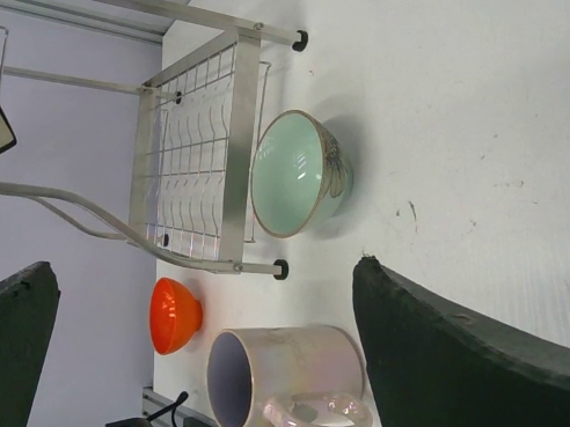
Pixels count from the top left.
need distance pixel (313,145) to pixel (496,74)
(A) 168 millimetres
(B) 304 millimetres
A
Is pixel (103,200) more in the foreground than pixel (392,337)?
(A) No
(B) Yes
A
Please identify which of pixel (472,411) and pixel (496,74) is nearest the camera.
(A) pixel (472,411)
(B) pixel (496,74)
A
